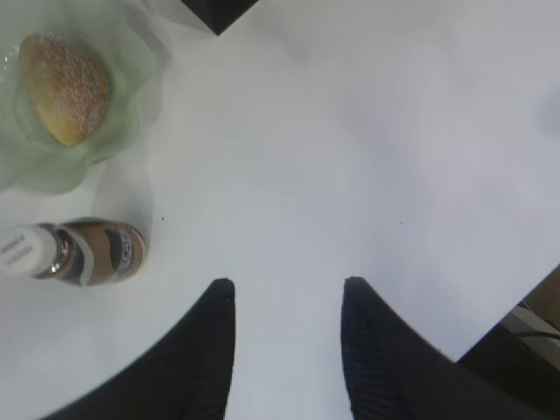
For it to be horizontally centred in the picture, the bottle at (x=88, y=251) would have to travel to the right.
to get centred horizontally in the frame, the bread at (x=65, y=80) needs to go right.
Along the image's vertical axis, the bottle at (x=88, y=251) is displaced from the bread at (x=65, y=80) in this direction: down.
